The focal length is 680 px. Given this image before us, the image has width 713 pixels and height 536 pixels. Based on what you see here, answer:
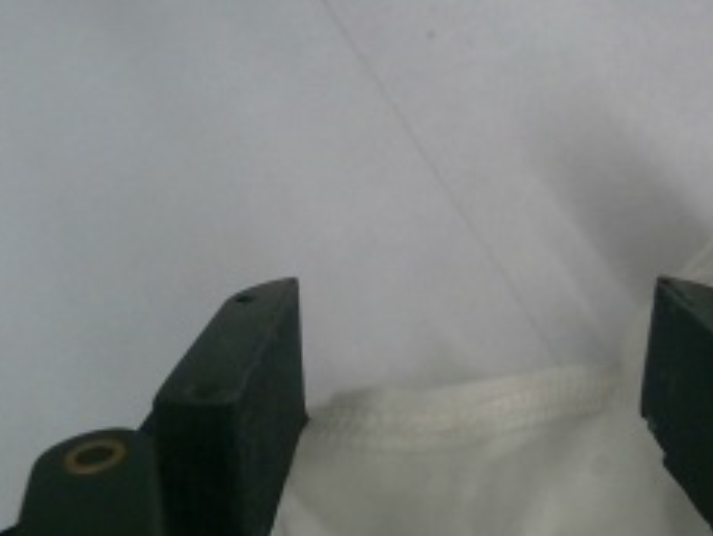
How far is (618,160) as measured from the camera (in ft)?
0.430

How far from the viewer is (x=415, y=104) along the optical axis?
14.5 cm

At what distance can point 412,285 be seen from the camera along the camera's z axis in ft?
0.426

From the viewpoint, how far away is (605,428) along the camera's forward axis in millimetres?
114

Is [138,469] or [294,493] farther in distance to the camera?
[294,493]

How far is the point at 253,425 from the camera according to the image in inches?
2.94

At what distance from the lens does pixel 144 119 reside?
156 mm

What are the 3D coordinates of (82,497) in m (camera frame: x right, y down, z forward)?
(-0.025, 0.021, 0.062)

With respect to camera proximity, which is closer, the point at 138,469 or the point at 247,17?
the point at 138,469

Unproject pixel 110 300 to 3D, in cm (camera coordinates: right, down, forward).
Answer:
(-4.9, 0.7, 14.1)

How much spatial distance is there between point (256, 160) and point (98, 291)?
42mm

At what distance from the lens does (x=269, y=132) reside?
14.9 cm

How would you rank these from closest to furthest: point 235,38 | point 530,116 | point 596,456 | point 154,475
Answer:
point 154,475 → point 596,456 → point 530,116 → point 235,38

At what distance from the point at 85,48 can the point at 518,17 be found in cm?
10.1

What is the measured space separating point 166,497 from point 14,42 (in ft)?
0.465

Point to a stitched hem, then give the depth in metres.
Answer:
(456, 409), 0.120 metres

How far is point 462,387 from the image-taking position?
0.397 ft
